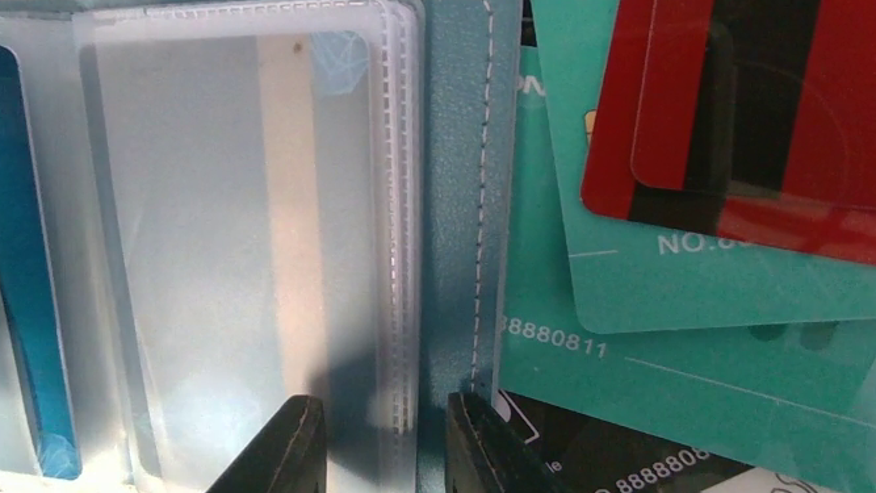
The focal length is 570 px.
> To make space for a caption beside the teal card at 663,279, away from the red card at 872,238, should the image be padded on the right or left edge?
left
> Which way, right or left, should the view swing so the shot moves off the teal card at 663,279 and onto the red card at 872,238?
right
